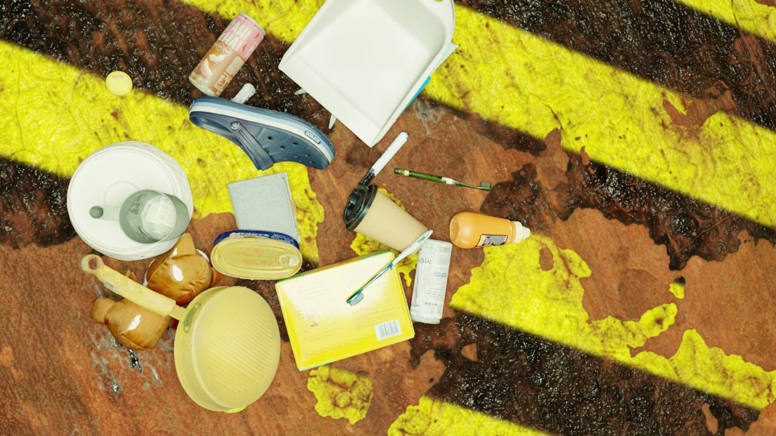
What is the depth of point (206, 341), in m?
0.81
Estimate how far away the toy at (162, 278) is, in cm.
92.0
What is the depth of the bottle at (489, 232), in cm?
101.3
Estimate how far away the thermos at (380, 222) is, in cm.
97.6
